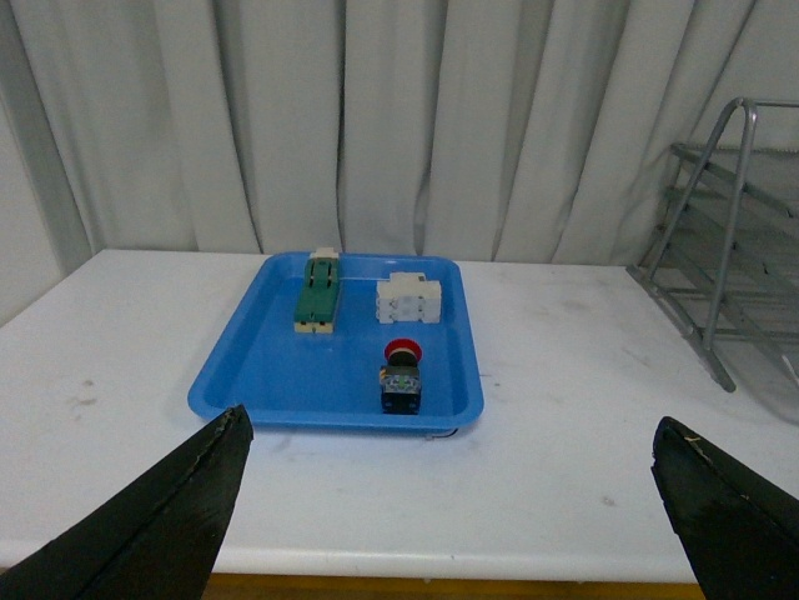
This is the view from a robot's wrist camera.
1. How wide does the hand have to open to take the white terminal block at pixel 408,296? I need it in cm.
roughly 7.4 cm
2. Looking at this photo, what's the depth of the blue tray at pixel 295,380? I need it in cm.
roughly 50.6 cm
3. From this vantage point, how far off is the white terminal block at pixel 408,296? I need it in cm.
roughly 58.2 cm
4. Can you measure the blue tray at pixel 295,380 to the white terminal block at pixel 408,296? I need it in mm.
roughly 164 mm
